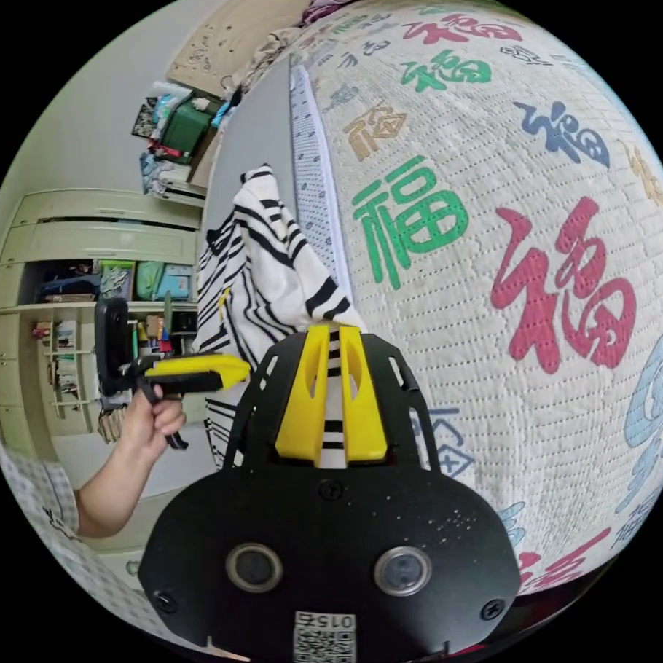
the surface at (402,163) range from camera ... 16 centimeters
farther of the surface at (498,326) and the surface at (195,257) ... The surface at (195,257)
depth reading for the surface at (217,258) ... 44 centimeters
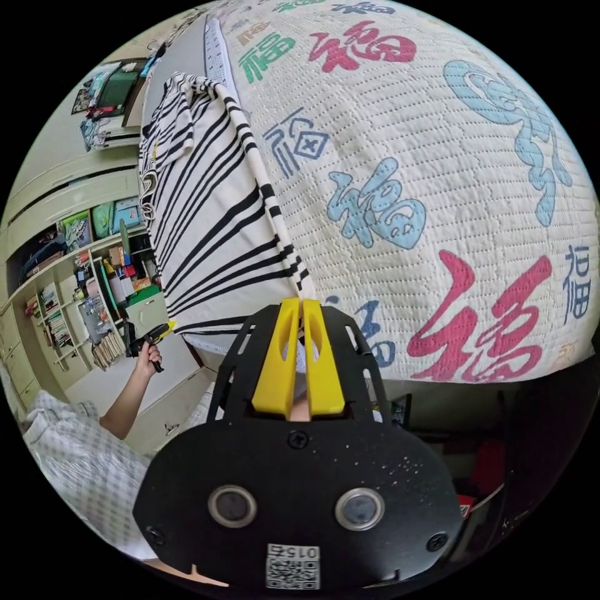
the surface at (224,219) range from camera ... 23 centimeters
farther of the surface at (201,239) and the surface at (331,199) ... The surface at (201,239)
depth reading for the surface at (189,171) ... 23 centimeters
